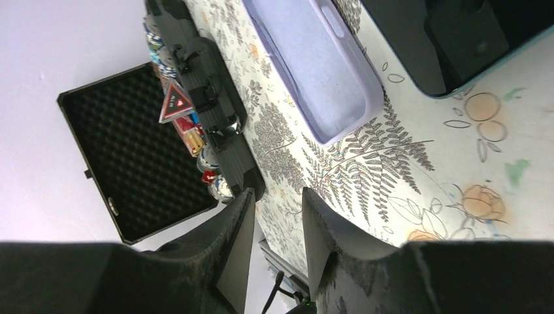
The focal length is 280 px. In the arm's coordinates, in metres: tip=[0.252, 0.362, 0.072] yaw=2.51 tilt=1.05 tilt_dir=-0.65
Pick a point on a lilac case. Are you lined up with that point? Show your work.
Lilac case: pixel (324, 68)
Spot straight below the gripper: (374, 147)
Error right in the image ≈ -0.054 m
Error up in the image ≈ 0.026 m
Image right, in the arm's axes = (cos(yaw), sin(yaw)) = (cos(2.51), sin(2.51)) = (-0.807, 0.590)
Image up, in the arm's axes = (-sin(yaw), cos(yaw)) = (-0.590, -0.807)
Move = error right × image right + error up × image up = -0.054 × (-0.807, 0.590) + 0.026 × (-0.590, -0.807) = (0.028, -0.053) m
Target = tip + move = (0.252, 0.362) + (0.028, -0.053) = (0.280, 0.309) m
Distance to move = √(0.028² + (-0.053)²) = 0.060 m
Lined up (within 0.02 m)? 0.060 ≥ 0.02, so no
